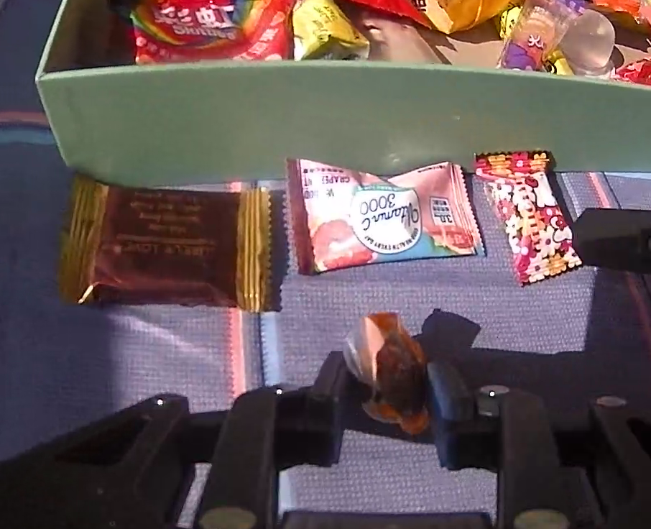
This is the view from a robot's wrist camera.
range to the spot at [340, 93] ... 17 cm
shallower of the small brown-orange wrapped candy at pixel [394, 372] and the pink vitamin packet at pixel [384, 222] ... the small brown-orange wrapped candy
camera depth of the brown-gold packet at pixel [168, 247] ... 17 cm
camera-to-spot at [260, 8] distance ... 21 cm
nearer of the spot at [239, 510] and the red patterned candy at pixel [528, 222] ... the spot at [239, 510]
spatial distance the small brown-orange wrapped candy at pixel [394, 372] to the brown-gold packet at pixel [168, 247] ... 9 cm
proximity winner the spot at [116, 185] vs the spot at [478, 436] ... the spot at [478, 436]
